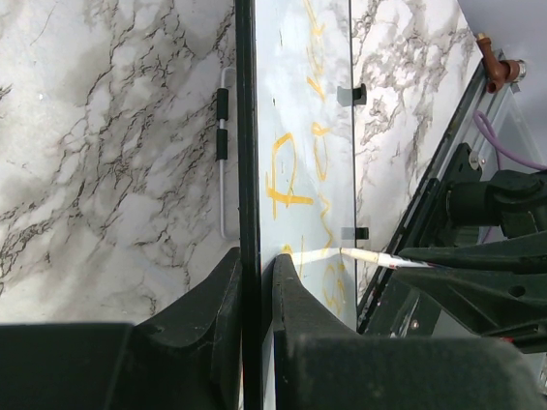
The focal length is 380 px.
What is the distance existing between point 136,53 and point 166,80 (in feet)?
0.095

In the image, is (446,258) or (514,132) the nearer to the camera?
(446,258)

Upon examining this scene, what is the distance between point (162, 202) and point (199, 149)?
0.057 metres

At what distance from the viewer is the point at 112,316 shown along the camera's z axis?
27.9cm

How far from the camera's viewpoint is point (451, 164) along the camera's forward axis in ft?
1.828

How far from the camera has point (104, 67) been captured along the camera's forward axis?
11.07 inches

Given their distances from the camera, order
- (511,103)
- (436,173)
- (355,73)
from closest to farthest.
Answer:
(355,73), (436,173), (511,103)

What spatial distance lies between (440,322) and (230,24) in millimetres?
468

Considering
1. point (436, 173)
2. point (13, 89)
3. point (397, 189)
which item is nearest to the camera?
point (13, 89)

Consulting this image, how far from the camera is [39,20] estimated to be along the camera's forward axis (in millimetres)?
257

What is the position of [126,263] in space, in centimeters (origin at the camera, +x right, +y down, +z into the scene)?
(-11.2, 4.5, 28.6)

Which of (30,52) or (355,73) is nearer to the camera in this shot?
(30,52)

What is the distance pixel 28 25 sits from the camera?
25.3 centimetres

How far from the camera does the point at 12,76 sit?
0.811ft

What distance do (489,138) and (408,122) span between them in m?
0.210

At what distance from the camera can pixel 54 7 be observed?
26.3 cm

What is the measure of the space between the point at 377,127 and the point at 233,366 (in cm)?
41.0

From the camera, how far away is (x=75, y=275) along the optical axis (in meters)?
0.265

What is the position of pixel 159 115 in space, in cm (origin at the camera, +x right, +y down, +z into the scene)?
(-9.2, -7.2, 30.5)

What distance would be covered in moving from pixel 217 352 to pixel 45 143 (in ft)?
0.798

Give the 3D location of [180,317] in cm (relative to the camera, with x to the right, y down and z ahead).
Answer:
(-2.0, 2.5, 8.2)

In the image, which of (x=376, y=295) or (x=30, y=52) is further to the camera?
(x=376, y=295)

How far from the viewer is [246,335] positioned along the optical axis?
0.118 metres
